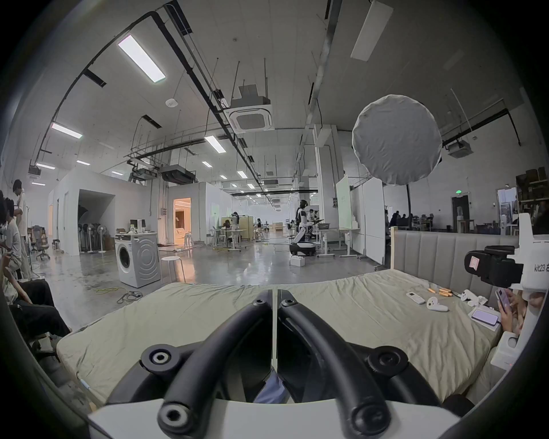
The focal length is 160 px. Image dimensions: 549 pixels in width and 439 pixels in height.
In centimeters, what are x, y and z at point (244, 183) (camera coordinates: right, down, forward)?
(-152.3, -186.1, 800.4)

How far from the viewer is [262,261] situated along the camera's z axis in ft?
13.461

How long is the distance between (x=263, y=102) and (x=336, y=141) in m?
4.493

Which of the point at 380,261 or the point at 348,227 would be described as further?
the point at 348,227

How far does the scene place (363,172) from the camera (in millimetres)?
6130

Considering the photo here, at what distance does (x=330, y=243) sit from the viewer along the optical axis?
572.0 cm

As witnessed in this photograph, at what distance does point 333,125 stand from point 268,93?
3.112m

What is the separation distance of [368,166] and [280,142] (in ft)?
23.170

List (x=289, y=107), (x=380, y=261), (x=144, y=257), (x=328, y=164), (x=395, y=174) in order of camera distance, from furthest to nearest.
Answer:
(x=328, y=164) > (x=289, y=107) > (x=380, y=261) > (x=144, y=257) > (x=395, y=174)

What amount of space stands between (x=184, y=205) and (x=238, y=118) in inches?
224.62

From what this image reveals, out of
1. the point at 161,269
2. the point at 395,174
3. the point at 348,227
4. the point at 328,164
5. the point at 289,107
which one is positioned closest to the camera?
the point at 395,174

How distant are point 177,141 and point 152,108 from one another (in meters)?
2.102

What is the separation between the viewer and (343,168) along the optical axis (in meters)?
6.075

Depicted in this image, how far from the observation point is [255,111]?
2922 millimetres

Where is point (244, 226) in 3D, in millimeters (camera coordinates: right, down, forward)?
(-1346, 297, 7186)

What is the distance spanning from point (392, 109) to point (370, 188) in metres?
2.480

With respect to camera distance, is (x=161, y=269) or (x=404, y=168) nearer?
(x=404, y=168)

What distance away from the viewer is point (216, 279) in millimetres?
2738

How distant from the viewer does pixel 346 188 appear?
13.556ft

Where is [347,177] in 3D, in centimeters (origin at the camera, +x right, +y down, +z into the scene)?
(196.0, -114.6, 401.8)

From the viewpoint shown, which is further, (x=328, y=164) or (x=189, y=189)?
(x=189, y=189)

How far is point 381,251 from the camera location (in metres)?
2.665

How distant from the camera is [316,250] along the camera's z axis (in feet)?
15.456
